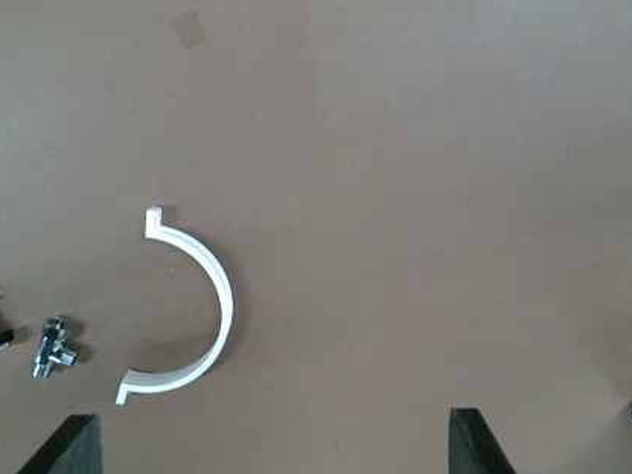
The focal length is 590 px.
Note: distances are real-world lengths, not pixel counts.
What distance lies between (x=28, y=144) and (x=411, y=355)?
41.9 centimetres

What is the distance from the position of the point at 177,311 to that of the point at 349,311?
0.549 ft

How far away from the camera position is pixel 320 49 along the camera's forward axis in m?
0.526

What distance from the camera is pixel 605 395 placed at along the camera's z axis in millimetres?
600

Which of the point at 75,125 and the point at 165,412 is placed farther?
the point at 165,412

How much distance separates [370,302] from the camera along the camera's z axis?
0.578 meters

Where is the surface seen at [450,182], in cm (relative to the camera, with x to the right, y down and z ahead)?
(12.6, -5.2, 55.3)

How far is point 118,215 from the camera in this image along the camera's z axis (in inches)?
22.01

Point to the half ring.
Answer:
(227, 304)

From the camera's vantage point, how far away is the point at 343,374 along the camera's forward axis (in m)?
0.595

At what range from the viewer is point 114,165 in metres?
0.549

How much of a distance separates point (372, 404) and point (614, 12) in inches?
17.13

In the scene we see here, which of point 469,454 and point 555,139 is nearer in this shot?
point 469,454

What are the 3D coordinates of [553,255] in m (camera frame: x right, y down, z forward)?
(0.229, 0.017, 0.569)

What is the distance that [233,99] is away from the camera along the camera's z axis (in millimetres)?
536

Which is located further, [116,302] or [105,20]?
[116,302]

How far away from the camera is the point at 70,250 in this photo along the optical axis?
0.566 metres

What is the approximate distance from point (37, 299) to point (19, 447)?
0.160 metres
